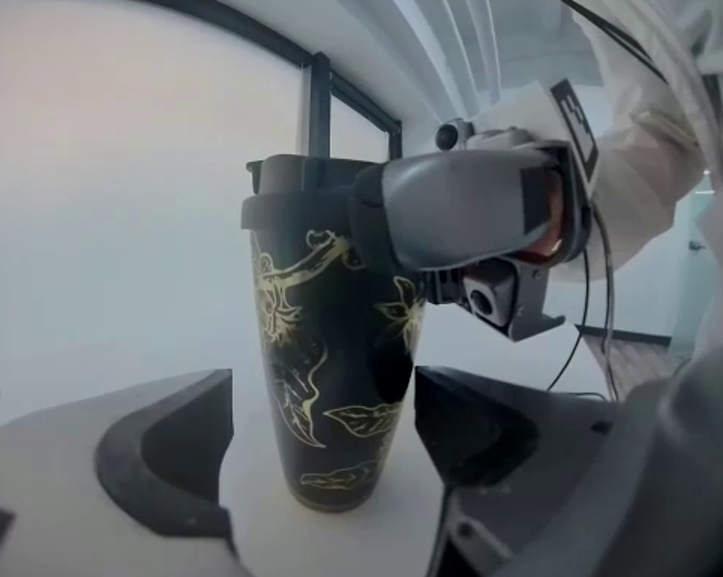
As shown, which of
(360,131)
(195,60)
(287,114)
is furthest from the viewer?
(360,131)

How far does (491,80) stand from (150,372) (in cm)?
244.2

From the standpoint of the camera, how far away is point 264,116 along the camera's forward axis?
2.288 ft

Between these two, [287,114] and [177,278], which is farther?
[287,114]

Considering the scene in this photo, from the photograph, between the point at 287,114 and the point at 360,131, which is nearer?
the point at 287,114

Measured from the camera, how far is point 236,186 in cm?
67.8

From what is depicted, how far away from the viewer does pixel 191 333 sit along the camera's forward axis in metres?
0.64

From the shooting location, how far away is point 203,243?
622 mm

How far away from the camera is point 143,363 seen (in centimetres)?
50.4

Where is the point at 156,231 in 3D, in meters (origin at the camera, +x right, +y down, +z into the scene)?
(-0.601, -0.154, 0.488)

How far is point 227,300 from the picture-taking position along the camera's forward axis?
737 mm

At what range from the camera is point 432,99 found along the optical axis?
136.4 centimetres

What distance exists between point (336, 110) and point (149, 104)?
3.058 ft

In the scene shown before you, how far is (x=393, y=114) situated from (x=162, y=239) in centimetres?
171.4

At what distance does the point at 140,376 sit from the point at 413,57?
202.6cm

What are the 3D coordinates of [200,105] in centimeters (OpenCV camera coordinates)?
(-52.5, -61.0, 48.5)

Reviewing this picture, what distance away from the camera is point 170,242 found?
53.0 cm

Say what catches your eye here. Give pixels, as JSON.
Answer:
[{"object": "black travel cup", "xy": [317, 321]}]
